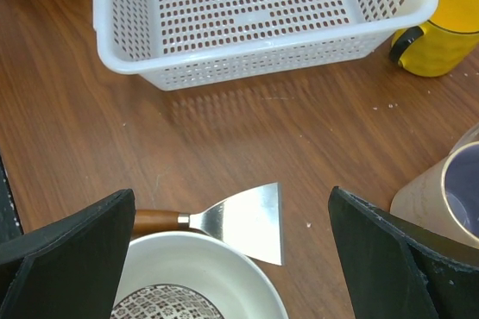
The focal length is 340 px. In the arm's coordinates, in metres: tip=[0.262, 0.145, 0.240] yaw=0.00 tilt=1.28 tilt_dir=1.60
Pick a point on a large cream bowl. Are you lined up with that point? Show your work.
Large cream bowl: at (236, 288)
Going straight down, the gripper lands at: (246, 255)
Offset right in the image ~ -0.009 m
Offset up in the image ~ -0.033 m
Image right, in the arm's axes = (cos(yaw), sin(yaw)) = (cos(0.00), sin(0.00)) = (1.000, 0.000)
Image up, in the arm's axes = (-sin(yaw), cos(yaw)) = (0.000, 1.000)
Move = offset right * image right + offset up * image up = -0.009 * (1.000, 0.000) + (-0.033) * (0.000, 1.000) = (-0.009, -0.033) m
Target = tip + move = (0.262, 0.145) + (-0.009, -0.033) = (0.253, 0.112) m
Distance to move = sqrt((-0.009)**2 + (-0.033)**2) = 0.034 m
Lined up (within 0.02 m)? 0.034 >= 0.02, so no
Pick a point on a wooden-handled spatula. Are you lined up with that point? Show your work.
Wooden-handled spatula: at (244, 219)
Going straight down, the gripper lands at: (246, 255)
Offset right in the image ~ -0.002 m
Offset up in the image ~ 0.038 m
Image right, in the arm's axes = (cos(yaw), sin(yaw)) = (cos(0.00), sin(0.00)) = (1.000, 0.000)
Image up, in the arm's axes = (-sin(yaw), cos(yaw)) = (0.000, 1.000)
Move = offset right * image right + offset up * image up = -0.002 * (1.000, 0.000) + 0.038 * (0.000, 1.000) = (-0.002, 0.038) m
Target = tip + move = (0.262, 0.145) + (-0.002, 0.038) = (0.260, 0.183) m
Distance to move = sqrt((-0.002)**2 + 0.038**2) = 0.038 m
Lined up (within 0.02 m)? 0.038 >= 0.02, so no
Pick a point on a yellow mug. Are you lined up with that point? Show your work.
Yellow mug: at (451, 21)
Going straight down, the gripper lands at: (246, 255)
Offset right in the image ~ 0.232 m
Offset up in the image ~ 0.242 m
Image right, in the arm's axes = (cos(yaw), sin(yaw)) = (cos(0.00), sin(0.00)) = (1.000, 0.000)
Image up, in the arm's axes = (-sin(yaw), cos(yaw)) = (0.000, 1.000)
Move = offset right * image right + offset up * image up = 0.232 * (1.000, 0.000) + 0.242 * (0.000, 1.000) = (0.232, 0.242) m
Target = tip + move = (0.262, 0.145) + (0.232, 0.242) = (0.494, 0.387) m
Distance to move = sqrt(0.232**2 + 0.242**2) = 0.335 m
Lined up (within 0.02 m)? 0.335 >= 0.02, so no
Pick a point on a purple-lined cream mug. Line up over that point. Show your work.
Purple-lined cream mug: at (469, 193)
Going straight down, the gripper lands at: (246, 255)
Offset right in the image ~ 0.216 m
Offset up in the image ~ 0.052 m
Image right, in the arm's axes = (cos(yaw), sin(yaw)) = (cos(0.00), sin(0.00)) = (1.000, 0.000)
Image up, in the arm's axes = (-sin(yaw), cos(yaw)) = (0.000, 1.000)
Move = offset right * image right + offset up * image up = 0.216 * (1.000, 0.000) + 0.052 * (0.000, 1.000) = (0.216, 0.052) m
Target = tip + move = (0.262, 0.145) + (0.216, 0.052) = (0.478, 0.197) m
Distance to move = sqrt(0.216**2 + 0.052**2) = 0.222 m
Lined up before moving (within 0.02 m)? 0.222 >= 0.02, so no
